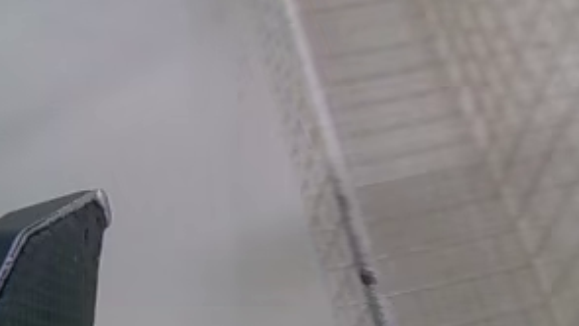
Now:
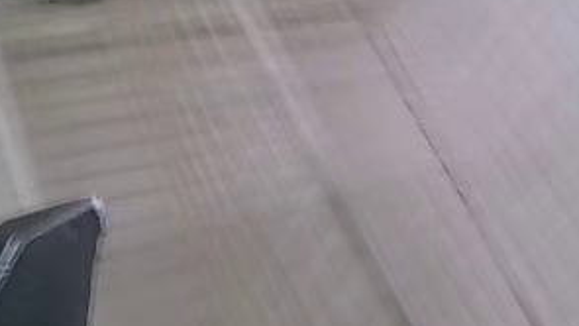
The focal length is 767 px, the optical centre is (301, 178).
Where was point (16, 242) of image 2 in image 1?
on the gripper
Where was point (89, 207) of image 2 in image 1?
on the gripper
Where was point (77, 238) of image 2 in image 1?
on the gripper
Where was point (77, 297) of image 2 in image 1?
on the gripper
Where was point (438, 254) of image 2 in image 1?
out of view
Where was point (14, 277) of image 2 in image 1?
on the gripper
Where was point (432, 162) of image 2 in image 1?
out of view
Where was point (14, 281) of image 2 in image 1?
on the gripper
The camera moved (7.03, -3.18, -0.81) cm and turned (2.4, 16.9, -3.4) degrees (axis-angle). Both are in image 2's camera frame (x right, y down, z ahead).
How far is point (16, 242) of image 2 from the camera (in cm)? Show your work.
In image 1: it moves with the camera, so can't triangulate
Depth: about 7.7 cm
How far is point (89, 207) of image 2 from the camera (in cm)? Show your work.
In image 1: it moves with the camera, so can't triangulate
Depth: about 10.1 cm
